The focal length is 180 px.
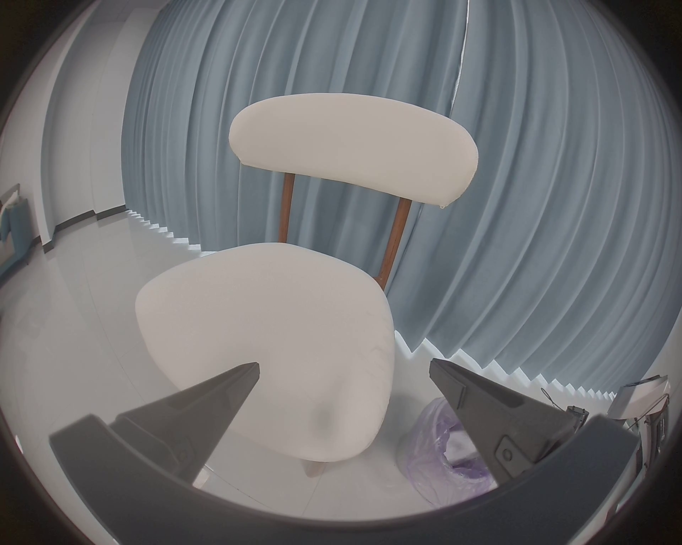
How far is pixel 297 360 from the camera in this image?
19.0 centimetres

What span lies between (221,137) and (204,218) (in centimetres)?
50.5

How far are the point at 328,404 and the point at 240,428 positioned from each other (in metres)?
0.08

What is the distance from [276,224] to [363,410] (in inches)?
30.85

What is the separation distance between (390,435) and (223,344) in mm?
593

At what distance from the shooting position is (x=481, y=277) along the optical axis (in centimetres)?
59.9

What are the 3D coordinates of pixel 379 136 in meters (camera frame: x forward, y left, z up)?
(0.279, -0.071, 0.245)

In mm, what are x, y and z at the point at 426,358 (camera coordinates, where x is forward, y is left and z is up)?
(759, -402, -398)

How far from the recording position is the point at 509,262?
50.2 cm

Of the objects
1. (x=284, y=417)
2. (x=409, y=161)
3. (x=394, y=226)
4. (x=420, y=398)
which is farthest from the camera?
(x=420, y=398)

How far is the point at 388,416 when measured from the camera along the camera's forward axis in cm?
51.4

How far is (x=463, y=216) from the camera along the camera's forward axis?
54.2 centimetres

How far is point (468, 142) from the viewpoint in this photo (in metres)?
0.21

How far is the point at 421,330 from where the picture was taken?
699mm

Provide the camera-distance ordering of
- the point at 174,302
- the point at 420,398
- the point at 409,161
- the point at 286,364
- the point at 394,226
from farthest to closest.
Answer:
the point at 420,398, the point at 394,226, the point at 409,161, the point at 174,302, the point at 286,364

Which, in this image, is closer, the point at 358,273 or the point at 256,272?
the point at 256,272

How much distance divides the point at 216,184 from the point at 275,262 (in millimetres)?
787

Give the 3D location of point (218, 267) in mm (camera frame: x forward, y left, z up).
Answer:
(303, 224, 11)

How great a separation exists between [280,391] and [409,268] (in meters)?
0.59

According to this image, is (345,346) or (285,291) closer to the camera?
(345,346)

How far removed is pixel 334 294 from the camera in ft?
1.02

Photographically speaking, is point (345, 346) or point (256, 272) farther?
point (256, 272)

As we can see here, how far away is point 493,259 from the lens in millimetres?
556
